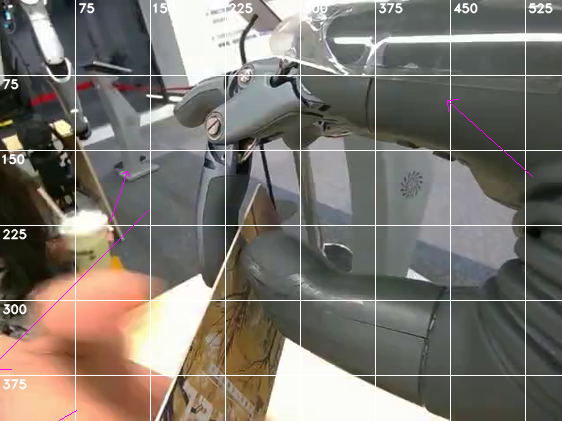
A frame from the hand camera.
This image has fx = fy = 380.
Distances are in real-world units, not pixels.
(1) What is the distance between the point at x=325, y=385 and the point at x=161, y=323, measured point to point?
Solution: 0.25 m
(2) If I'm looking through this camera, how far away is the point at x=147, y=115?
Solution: 5.35 m
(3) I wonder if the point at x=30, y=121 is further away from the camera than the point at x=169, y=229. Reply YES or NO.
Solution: NO
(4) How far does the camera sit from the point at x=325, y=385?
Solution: 0.39 m
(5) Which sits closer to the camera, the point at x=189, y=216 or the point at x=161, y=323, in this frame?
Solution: the point at x=161, y=323
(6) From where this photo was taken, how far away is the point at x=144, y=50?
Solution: 5.46 m
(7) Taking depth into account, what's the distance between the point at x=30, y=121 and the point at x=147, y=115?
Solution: 4.08 m
